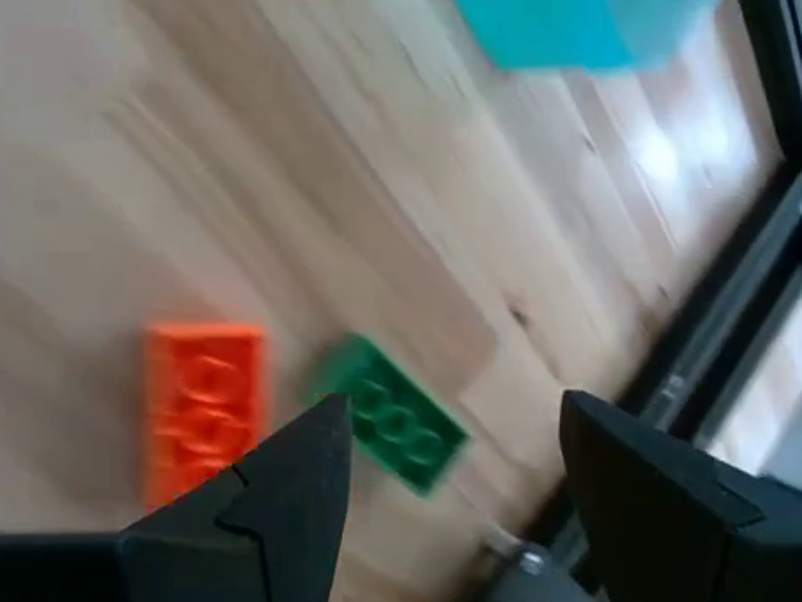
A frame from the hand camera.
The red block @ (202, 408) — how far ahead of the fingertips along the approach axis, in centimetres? Something like 5.6 cm.
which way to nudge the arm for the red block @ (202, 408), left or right I'd say left.
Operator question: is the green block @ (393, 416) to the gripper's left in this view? Yes.
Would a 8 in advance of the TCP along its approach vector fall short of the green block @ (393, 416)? No.
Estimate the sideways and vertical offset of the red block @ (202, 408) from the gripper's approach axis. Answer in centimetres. The sideways and vertical offset from the gripper's axis to the red block @ (202, 408) is 7.3 cm to the left and 3.1 cm down.
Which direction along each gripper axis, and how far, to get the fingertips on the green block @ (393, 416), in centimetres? It's 1.6 cm to the left, 5.5 cm down and 9.3 cm forward in the gripper's frame.
